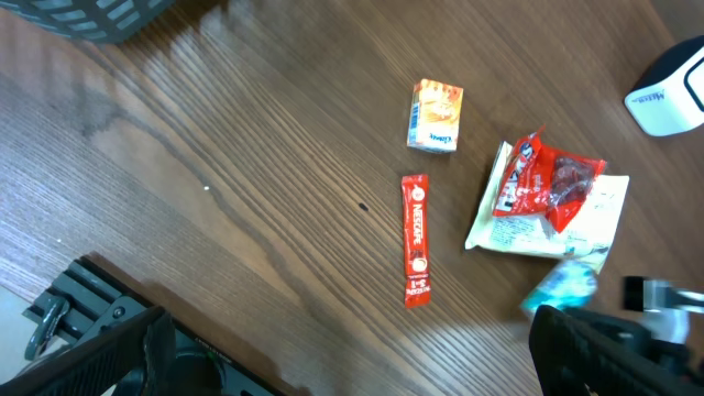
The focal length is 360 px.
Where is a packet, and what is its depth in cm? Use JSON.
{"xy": [436, 106], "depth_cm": 39.7}
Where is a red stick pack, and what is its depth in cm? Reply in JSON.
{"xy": [414, 183], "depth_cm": 41.3}
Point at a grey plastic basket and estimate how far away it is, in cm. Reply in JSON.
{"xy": [101, 21], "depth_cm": 26.8}
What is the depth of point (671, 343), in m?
0.36
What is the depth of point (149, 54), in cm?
33.7
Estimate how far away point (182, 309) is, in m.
0.36
